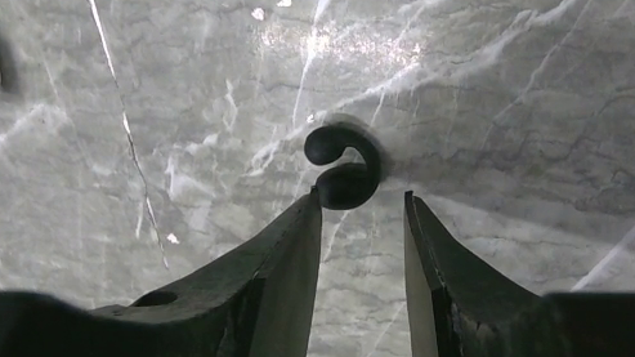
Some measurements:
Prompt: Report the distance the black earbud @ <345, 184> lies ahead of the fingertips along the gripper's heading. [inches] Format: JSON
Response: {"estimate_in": 0.5}

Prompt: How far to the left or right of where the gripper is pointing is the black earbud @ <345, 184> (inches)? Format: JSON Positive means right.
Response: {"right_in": -0.2}

